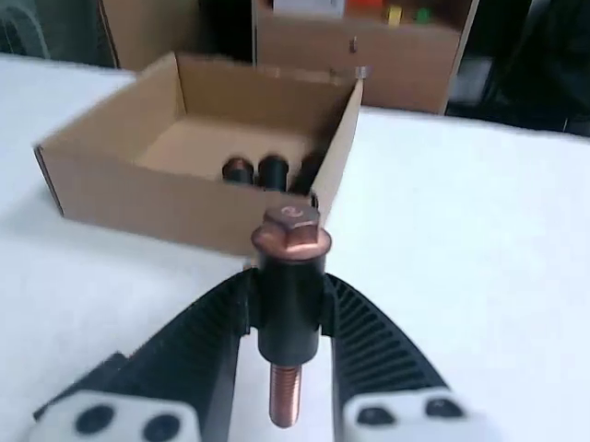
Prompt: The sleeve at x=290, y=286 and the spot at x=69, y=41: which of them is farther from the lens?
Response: The spot at x=69, y=41

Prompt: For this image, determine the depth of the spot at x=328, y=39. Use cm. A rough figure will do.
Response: 110 centimeters

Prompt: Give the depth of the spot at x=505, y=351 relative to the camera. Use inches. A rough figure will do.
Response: 8 inches

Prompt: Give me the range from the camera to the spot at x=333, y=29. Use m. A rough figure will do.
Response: 1.08 meters

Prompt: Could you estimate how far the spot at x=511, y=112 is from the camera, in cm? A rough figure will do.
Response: 204 centimeters

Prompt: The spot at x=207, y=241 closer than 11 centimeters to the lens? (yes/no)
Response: No

